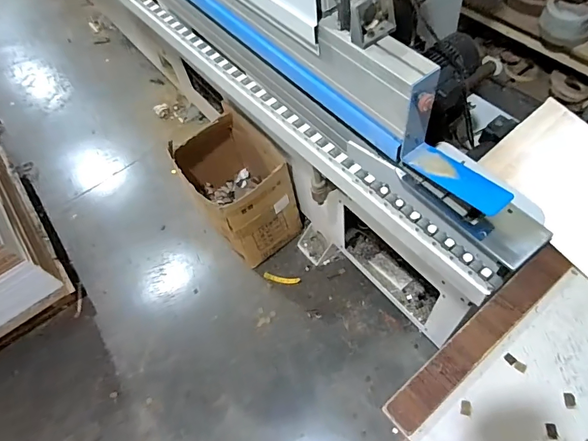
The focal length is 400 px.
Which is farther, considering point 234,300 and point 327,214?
point 234,300

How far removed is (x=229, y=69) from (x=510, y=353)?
3.771ft

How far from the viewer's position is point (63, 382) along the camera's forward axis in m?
1.806

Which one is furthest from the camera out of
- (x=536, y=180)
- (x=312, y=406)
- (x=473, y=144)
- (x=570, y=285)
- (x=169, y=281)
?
(x=169, y=281)

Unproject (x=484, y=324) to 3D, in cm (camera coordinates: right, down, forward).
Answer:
(41.2, 22.5, 85.1)

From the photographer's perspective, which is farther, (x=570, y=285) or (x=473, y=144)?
(x=473, y=144)

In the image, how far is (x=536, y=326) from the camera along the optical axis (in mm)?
841

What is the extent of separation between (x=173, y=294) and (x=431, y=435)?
4.997 ft

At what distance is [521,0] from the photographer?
2.118 m

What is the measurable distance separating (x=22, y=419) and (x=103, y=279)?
0.682 meters

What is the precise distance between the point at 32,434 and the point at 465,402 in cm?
180.1

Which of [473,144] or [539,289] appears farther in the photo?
[473,144]

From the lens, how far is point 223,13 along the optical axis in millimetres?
1386

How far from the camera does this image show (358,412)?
5.148ft

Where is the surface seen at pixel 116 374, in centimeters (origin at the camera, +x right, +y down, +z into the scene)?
(-78.2, 68.3, 177.9)

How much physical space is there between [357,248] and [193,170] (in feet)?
2.974

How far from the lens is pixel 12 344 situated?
1.919 metres

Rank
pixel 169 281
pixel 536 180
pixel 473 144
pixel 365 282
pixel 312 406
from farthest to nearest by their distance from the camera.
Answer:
1. pixel 169 281
2. pixel 365 282
3. pixel 312 406
4. pixel 473 144
5. pixel 536 180

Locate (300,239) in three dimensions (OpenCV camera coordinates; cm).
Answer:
(3.7, 9.7, 197.8)

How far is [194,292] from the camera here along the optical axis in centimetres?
199.8

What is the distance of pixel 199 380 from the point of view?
171.2cm

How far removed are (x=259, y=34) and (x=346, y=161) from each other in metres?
0.495

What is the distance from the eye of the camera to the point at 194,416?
1.625 meters
